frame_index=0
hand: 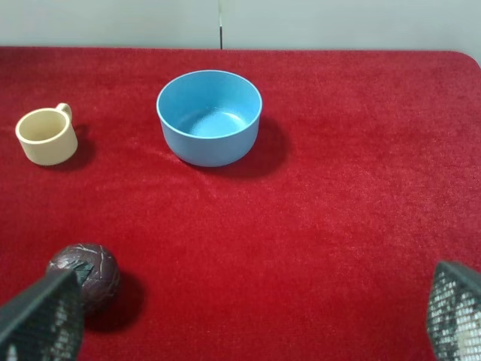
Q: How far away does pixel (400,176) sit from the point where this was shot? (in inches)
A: 19.9 inches
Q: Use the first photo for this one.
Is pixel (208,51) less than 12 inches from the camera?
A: nope
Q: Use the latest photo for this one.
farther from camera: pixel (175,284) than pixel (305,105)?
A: nope
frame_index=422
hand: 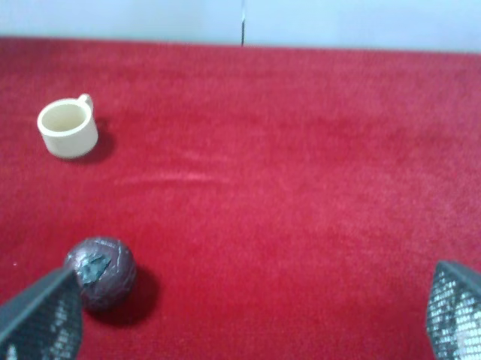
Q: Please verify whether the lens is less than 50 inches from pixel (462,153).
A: yep
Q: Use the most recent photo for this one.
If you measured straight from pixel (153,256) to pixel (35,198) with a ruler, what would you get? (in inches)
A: 5.6 inches
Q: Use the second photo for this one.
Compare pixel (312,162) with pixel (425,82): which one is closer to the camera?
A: pixel (312,162)
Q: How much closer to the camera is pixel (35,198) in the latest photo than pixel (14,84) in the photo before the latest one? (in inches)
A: 4.7 inches
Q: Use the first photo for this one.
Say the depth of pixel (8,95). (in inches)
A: 22.5 inches
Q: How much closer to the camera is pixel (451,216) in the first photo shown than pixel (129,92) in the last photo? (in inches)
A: 4.1 inches
